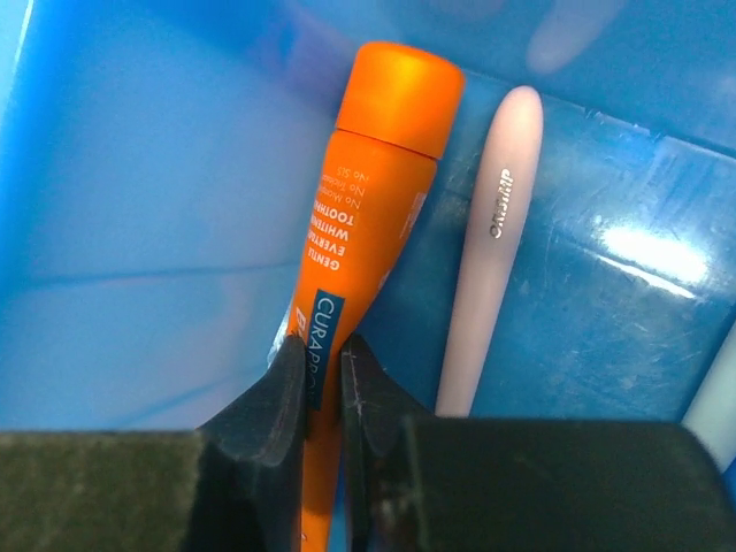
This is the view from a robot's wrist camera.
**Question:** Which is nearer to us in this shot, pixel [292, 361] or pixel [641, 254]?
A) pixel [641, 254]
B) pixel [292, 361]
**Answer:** B)

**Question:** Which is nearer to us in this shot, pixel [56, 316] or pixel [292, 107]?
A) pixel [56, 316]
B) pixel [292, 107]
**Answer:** A)

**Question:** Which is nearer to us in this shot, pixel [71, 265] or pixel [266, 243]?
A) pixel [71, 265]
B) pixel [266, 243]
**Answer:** A)

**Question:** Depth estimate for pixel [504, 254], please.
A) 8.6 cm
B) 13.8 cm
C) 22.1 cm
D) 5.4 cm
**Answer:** B)

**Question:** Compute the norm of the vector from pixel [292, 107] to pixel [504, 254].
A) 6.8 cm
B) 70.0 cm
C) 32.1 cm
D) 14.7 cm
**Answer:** A)

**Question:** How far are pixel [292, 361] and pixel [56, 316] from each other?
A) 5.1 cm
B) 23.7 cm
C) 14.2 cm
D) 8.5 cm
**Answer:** A)

